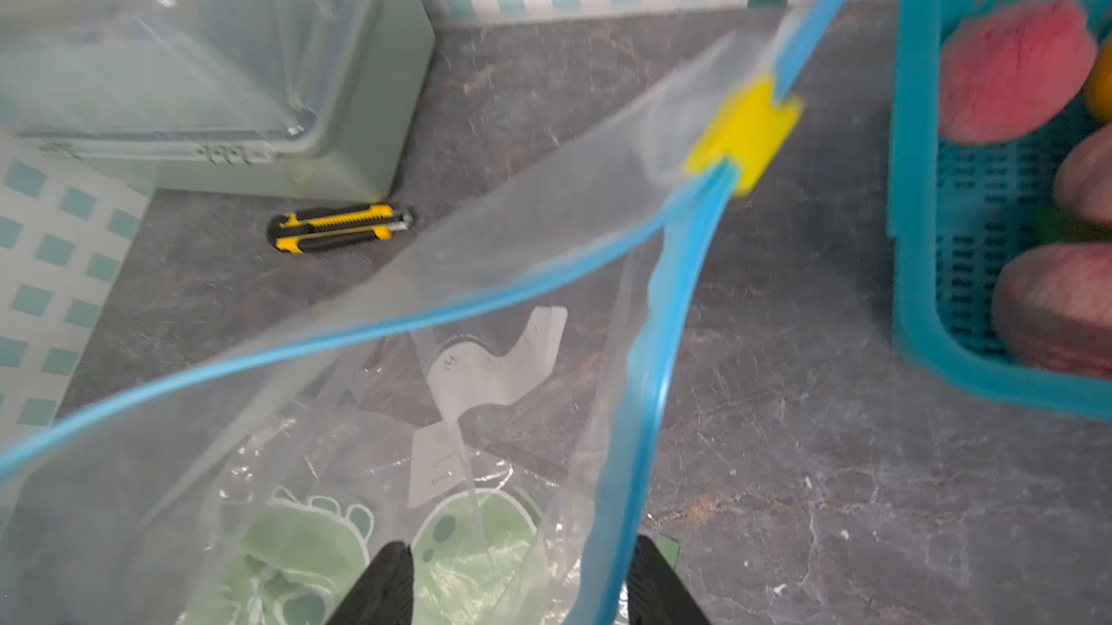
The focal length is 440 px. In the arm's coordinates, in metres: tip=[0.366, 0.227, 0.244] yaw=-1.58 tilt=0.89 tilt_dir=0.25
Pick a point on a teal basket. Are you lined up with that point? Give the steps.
Teal basket: pixel (966, 195)
Going straight down, the gripper lands at: (622, 539)
Offset right in the image: about 0.232 m
Offset up in the image: about 0.190 m
Image right, in the arm's axes = (cos(yaw), sin(yaw)) = (cos(-1.58), sin(-1.58)) = (-0.009, -1.000)
Image up, in the arm's axes = (-sin(yaw), cos(yaw)) = (1.000, -0.009)
Move = offset right * image right + offset up * image up = 0.232 * (-0.009, -1.000) + 0.190 * (1.000, -0.009) = (0.188, -0.234) m
Target = tip + move = (0.366, 0.227) + (0.188, -0.234) = (0.554, -0.007) m
Length of the move = sqrt(0.188^2 + (-0.234)^2) = 0.300 m
Lined up (within 0.02 m)? 0.300 >= 0.02, so no
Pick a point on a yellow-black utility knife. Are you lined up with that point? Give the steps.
Yellow-black utility knife: pixel (303, 231)
Going straight down, the gripper lands at: (622, 539)
Offset right in the image: about -0.280 m
Offset up in the image: about 0.254 m
Image right, in the arm's axes = (cos(yaw), sin(yaw)) = (cos(-1.58), sin(-1.58)) = (-0.009, -1.000)
Image up, in the arm's axes = (-sin(yaw), cos(yaw)) = (1.000, -0.009)
Move = offset right * image right + offset up * image up = -0.280 * (-0.009, -1.000) + 0.254 * (1.000, -0.009) = (0.257, 0.278) m
Target = tip + move = (0.366, 0.227) + (0.257, 0.278) = (0.623, 0.505) m
Length of the move = sqrt(0.257^2 + 0.278^2) = 0.379 m
Lined up (within 0.02 m)? 0.379 >= 0.02, so no
